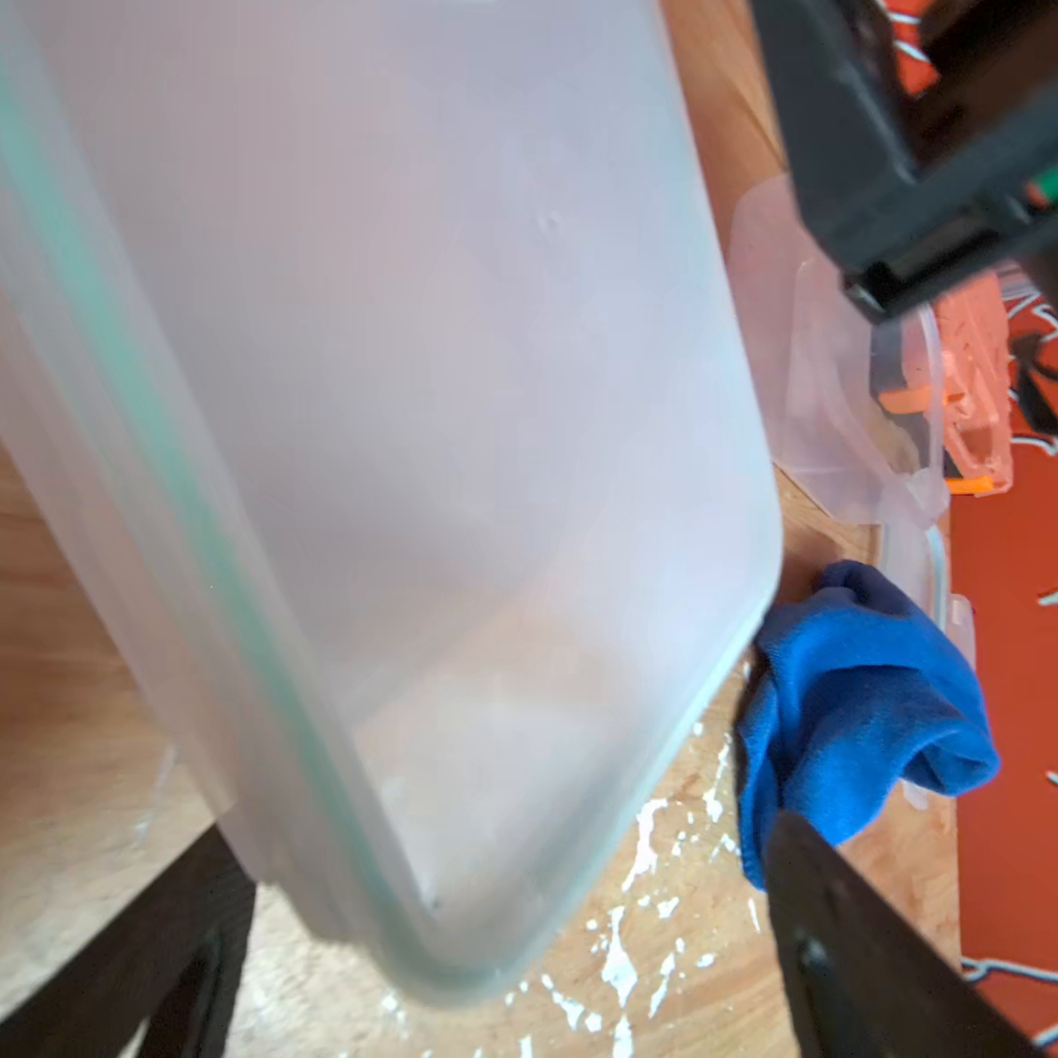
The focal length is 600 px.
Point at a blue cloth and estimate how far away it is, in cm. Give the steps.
Location: (864, 711)
Edge pixels: (743, 754), (958, 650)
Size in the image = √((958 - 743)² + (754 - 650)²) = 239 px
Real size ≈ 11.2 cm
Depth = focal length · real size / size in the image = 600 · 11.2 / 239 = 28.1 cm
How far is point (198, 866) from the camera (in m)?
0.08
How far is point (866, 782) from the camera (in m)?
0.26
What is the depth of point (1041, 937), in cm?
57.7
